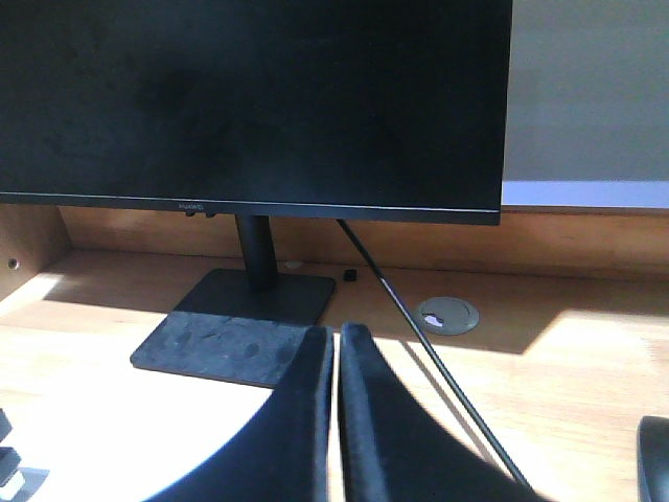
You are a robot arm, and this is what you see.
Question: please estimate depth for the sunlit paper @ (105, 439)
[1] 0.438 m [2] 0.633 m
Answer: 1

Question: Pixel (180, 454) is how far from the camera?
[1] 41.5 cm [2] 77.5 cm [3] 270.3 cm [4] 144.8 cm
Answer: 1

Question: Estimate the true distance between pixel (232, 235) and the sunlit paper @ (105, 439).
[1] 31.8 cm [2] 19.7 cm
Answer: 1

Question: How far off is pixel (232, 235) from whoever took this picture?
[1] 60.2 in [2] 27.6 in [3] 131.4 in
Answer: 2

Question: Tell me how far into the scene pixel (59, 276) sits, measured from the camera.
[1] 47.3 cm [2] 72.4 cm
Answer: 2

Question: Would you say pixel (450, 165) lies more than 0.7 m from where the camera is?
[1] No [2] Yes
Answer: 1

